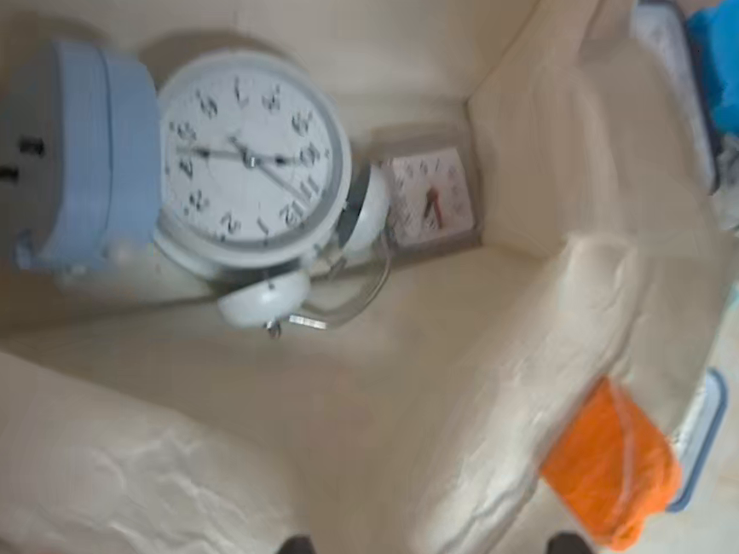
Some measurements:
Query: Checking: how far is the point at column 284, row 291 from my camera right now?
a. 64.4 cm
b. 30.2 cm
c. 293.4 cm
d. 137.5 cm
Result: b
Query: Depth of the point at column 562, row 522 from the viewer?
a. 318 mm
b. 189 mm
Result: b
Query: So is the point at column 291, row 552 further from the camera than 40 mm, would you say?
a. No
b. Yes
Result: b
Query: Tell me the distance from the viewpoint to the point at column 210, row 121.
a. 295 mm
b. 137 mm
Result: a
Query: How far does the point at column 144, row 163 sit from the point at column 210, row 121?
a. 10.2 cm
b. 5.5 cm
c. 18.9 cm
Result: b
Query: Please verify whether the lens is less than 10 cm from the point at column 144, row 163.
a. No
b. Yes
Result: a
